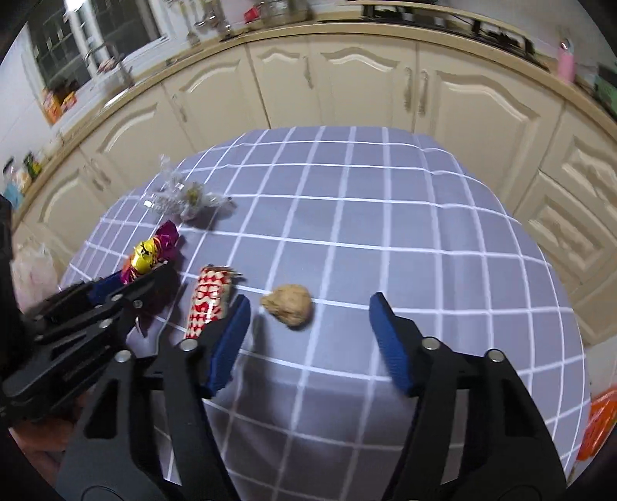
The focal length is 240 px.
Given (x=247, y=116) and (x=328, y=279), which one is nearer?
(x=328, y=279)

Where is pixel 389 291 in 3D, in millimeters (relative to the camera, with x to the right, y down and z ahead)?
(44, 29, 125)

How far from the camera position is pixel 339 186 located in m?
0.177

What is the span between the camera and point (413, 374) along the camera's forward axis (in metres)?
0.066

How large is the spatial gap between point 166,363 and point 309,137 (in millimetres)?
223

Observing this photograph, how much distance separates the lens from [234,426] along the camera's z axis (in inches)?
3.64

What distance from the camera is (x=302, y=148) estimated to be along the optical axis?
0.215 meters

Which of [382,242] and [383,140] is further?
[383,140]

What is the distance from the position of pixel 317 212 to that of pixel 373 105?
68.3 cm

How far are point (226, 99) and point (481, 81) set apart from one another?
101.8cm

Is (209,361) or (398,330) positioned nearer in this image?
(209,361)

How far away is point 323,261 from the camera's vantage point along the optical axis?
0.143 metres

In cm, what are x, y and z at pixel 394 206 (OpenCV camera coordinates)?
(5.9, -2.2, 15.7)

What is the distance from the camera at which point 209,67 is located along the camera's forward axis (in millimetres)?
771

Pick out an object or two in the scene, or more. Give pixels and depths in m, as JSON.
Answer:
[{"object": "tan crumpled scrap", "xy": [289, 307], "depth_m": 0.115}]

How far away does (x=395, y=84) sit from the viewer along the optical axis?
1.830 ft

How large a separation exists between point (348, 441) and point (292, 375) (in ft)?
0.152

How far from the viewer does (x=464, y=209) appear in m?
0.144
